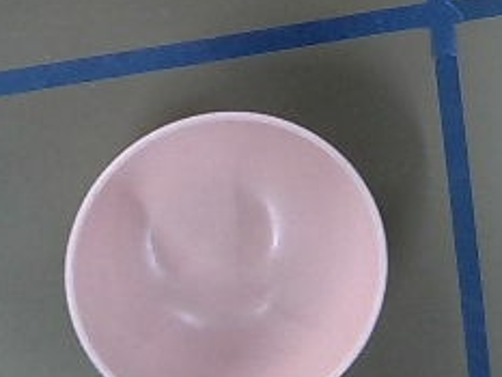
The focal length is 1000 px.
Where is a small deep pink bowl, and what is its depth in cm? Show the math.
Location: (227, 253)
Edges: (65, 269), (386, 269)
Span in the image = 386 - 65 = 321 px
Physical span: about 11.6 cm
Distance = focal length * physical span / span in the image = 1000 * 11.6 / 321 = 36.1 cm
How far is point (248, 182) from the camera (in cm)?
38.1
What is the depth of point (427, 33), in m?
0.386
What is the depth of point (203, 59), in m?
0.381
